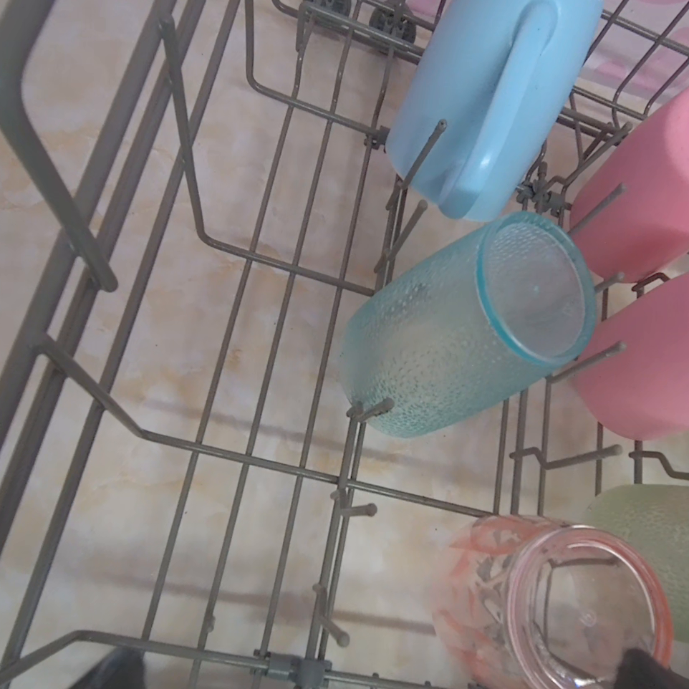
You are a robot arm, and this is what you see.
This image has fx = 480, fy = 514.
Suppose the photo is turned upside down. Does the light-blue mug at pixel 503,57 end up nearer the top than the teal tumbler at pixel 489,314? No.
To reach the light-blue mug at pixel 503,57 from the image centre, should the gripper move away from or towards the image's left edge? Away from.
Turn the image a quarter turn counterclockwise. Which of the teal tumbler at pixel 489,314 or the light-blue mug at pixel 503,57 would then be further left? The light-blue mug.
